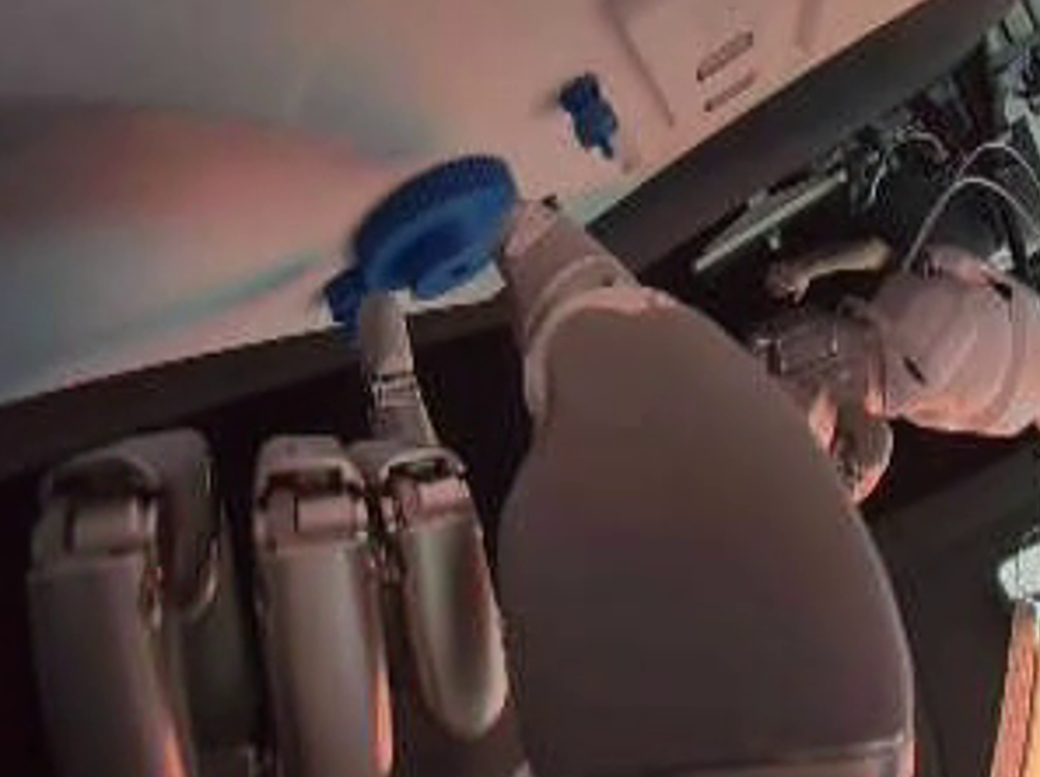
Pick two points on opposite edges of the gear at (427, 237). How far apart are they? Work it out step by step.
Physical size ≈ 7.6 cm
Edge pixels: (326, 288), (517, 192)
Size in the image = √((517 - 326)² + (288 - 192)²) = 214 px
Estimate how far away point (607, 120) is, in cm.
13.5
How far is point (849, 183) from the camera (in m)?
1.220
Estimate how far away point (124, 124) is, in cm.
6.0
